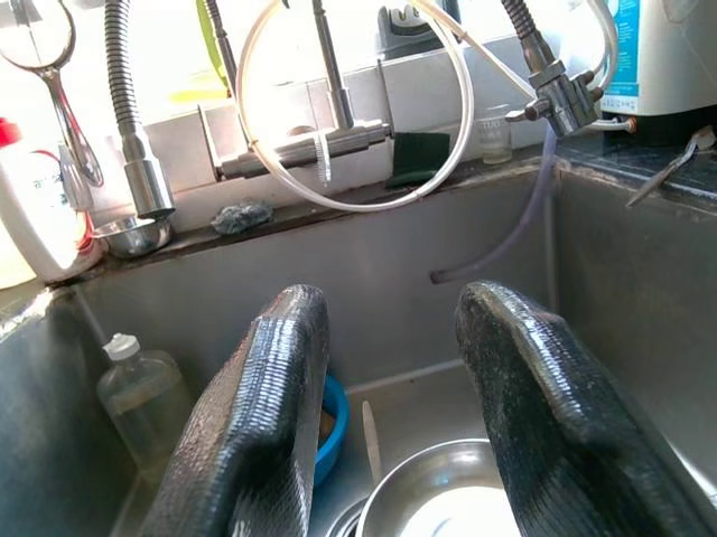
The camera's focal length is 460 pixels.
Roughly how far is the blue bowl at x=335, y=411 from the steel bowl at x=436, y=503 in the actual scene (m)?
About 0.143 m.

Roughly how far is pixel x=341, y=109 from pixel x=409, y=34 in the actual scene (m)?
About 0.142 m.

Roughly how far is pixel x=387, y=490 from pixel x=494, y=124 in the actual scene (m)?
About 0.385 m.

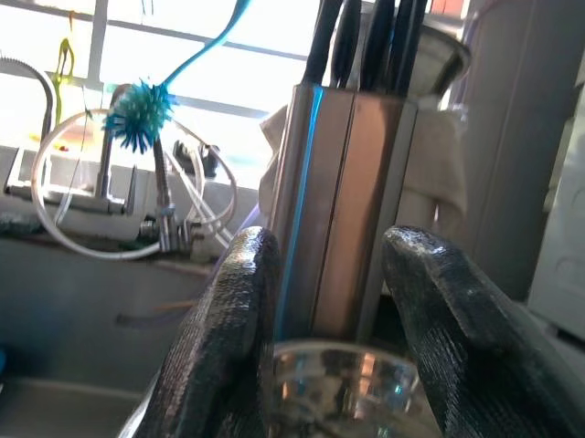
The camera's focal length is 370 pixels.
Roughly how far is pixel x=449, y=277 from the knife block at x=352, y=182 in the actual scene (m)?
About 0.243 m.

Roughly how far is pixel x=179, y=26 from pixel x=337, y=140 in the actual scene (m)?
About 0.466 m.

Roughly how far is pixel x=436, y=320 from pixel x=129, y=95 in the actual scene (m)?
About 0.435 m.

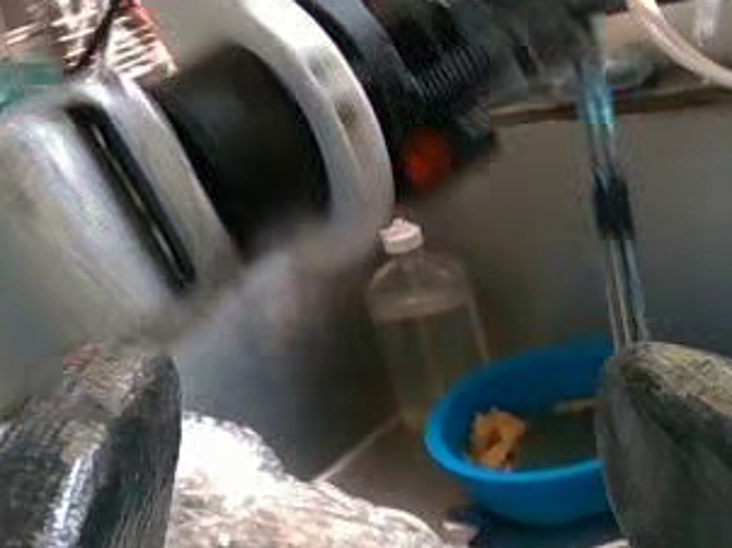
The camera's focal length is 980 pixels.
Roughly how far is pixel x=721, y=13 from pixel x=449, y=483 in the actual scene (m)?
About 0.347 m.

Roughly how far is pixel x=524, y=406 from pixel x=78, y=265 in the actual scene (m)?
About 0.557 m.

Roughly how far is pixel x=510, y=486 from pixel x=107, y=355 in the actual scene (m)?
About 0.529 m.

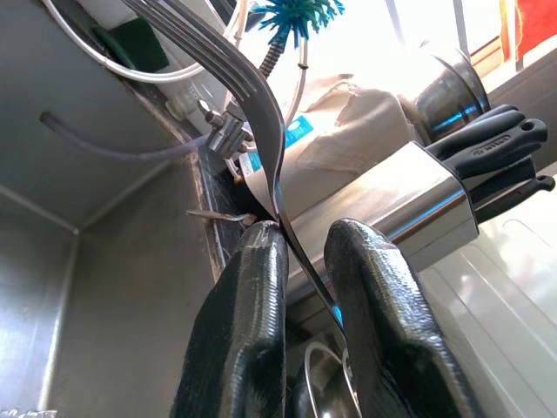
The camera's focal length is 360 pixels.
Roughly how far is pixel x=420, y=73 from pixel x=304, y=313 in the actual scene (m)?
About 0.379 m.

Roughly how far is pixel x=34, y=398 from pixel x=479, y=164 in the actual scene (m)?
About 0.506 m.

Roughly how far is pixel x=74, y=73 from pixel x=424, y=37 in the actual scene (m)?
About 0.521 m.

